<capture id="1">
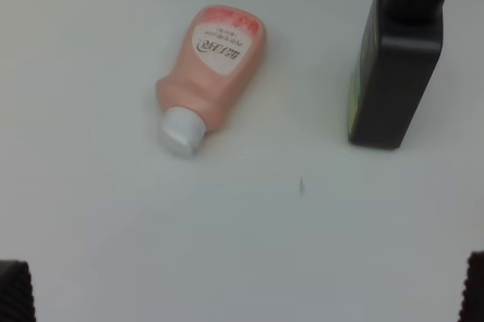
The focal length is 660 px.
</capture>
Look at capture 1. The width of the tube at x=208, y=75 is two inches.
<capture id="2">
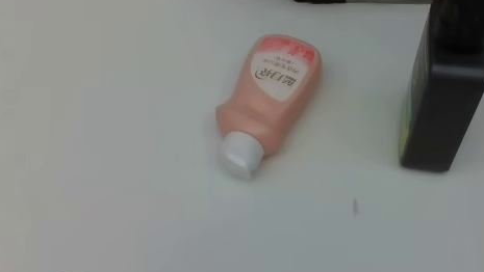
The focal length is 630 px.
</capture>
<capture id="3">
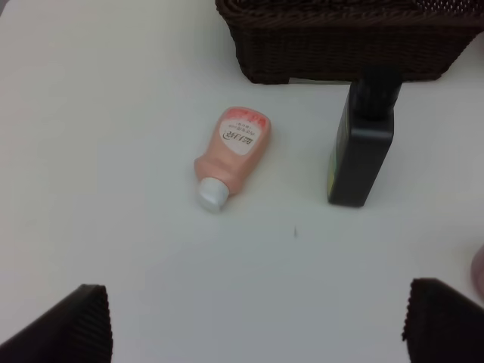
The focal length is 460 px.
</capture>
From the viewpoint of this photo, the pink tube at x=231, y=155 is seventeen inches away.
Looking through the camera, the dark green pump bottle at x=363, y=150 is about fourteen inches away.
